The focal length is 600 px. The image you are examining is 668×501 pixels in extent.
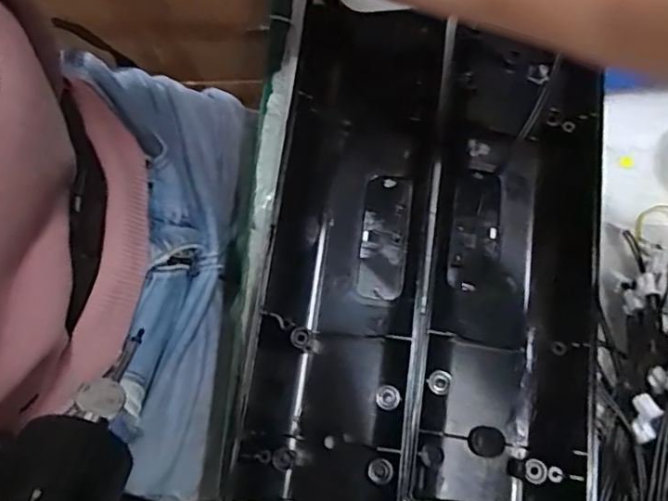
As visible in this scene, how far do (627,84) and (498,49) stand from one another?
0.226 ft

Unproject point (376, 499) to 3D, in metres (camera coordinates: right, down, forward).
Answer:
(0.018, 0.104, 0.249)

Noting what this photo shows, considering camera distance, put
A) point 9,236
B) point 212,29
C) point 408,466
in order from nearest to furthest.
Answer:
point 408,466 < point 9,236 < point 212,29

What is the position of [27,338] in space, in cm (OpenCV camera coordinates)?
(-15.8, 4.6, 31.2)

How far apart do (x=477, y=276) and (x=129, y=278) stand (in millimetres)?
230

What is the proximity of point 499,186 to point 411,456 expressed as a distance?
135mm

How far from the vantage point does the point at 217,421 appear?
18.34 inches

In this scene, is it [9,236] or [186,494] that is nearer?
[9,236]

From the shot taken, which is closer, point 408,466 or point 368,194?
point 408,466

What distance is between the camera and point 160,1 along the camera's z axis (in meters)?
0.726

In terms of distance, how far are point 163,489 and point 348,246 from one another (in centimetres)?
30.4

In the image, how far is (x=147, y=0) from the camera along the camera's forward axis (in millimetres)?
724

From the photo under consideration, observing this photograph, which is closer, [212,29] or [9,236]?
[9,236]

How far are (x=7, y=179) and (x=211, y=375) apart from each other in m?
0.246

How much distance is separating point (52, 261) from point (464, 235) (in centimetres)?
22.3

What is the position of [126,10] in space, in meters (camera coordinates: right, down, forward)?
(-0.249, -0.288, 0.732)

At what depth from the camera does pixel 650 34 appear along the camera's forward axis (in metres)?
0.123

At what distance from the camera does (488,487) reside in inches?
9.73

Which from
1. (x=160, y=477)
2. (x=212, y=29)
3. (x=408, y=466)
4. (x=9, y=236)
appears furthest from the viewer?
(x=212, y=29)

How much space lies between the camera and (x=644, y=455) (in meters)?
0.229

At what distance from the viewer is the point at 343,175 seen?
29.0 centimetres

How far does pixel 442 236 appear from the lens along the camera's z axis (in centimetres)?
28.2

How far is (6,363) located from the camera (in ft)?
0.973
